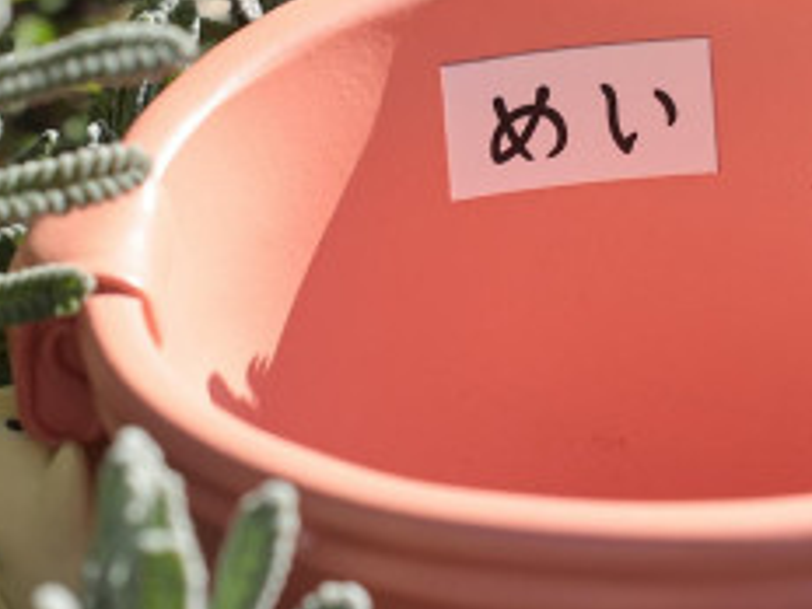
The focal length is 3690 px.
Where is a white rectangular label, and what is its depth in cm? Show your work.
Position in the image: (579, 117)
Endpoints: (446, 131), (712, 103)
Size in pixels = sqrt((712 - 446)**2 + (131 - 103)**2) = 267 px
True size ~ 3.1 cm
Distance = focal length * true size / size in pixels = 3690 * 3.1 / 267 = 42.8 cm
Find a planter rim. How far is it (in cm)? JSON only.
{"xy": [659, 530], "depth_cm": 33.0}
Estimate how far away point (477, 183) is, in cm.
42.4
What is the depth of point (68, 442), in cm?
37.7
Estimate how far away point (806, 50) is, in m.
0.421
